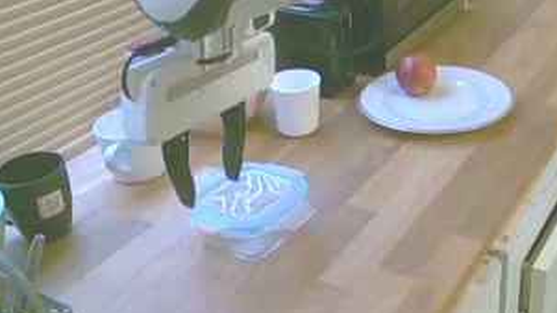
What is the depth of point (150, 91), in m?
0.685
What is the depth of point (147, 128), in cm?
69.4
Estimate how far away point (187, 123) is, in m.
0.743
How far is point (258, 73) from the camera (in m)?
0.816
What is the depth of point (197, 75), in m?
0.737
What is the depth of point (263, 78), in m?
0.826
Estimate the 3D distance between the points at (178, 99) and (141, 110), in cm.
4.5
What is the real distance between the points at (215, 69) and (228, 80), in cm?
2.3
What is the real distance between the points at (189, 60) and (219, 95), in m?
0.064
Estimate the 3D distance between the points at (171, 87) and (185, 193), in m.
0.136
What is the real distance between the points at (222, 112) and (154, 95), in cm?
12.9
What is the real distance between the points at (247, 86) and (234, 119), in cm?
4.1
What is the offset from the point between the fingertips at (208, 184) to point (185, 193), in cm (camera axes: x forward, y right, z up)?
-3.2, -1.8, -0.7
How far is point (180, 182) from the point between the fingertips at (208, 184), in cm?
4.4
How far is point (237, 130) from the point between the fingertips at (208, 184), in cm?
6.9
